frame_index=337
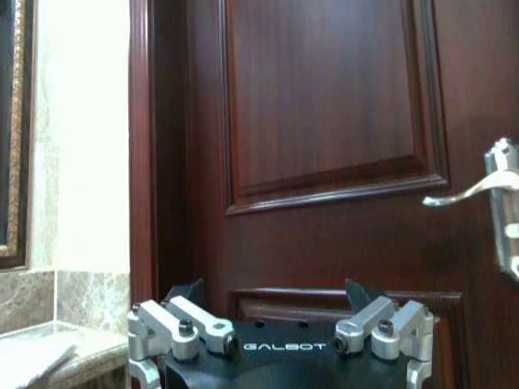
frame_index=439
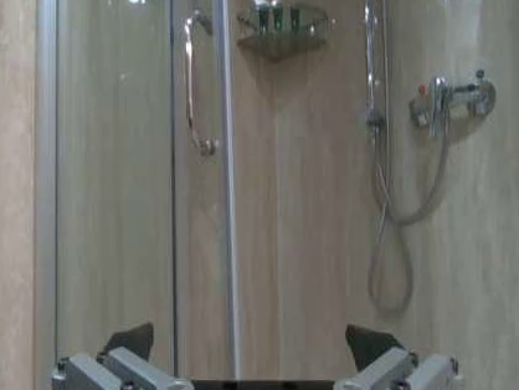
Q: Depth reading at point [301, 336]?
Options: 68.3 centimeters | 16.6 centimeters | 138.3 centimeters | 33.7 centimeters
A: 138.3 centimeters
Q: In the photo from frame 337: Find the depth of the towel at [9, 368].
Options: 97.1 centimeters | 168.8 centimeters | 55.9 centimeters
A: 55.9 centimeters
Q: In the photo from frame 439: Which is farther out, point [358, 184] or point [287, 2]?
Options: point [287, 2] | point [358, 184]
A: point [287, 2]
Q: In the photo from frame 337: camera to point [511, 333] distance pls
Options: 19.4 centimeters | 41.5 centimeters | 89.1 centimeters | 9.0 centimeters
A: 41.5 centimeters
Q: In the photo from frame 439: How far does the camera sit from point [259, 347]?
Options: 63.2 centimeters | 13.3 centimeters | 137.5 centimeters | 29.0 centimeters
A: 137.5 centimeters
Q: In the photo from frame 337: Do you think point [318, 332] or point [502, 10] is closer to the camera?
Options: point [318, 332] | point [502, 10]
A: point [318, 332]
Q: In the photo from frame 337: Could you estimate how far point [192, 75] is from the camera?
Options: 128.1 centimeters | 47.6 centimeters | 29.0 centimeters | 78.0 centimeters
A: 78.0 centimeters
